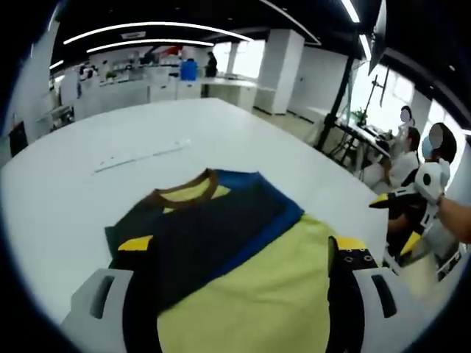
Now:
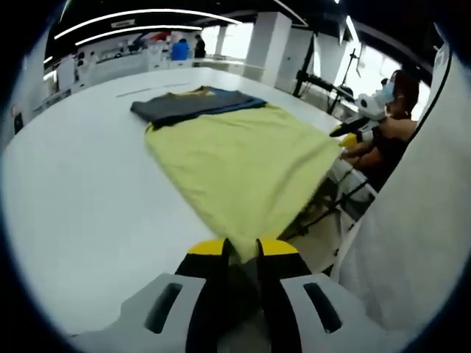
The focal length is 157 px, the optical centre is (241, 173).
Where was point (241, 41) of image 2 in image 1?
[253, 59]
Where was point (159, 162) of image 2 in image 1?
out of view
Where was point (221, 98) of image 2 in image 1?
[236, 208]
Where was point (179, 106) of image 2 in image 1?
[172, 250]
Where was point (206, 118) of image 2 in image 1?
[217, 286]
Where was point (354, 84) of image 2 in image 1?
[367, 107]
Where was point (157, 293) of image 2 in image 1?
on the gripper
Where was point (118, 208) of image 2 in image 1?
out of view
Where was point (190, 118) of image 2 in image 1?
[194, 287]
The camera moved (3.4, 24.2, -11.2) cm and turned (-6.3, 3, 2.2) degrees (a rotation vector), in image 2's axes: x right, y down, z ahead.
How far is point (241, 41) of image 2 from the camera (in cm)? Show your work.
In image 1: (253, 59)
Lens distortion: too large to triangulate
Depth ≈ 389.2 cm
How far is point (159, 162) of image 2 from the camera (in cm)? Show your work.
In image 1: out of view, so can't triangulate
Depth ≈ 18.5 cm
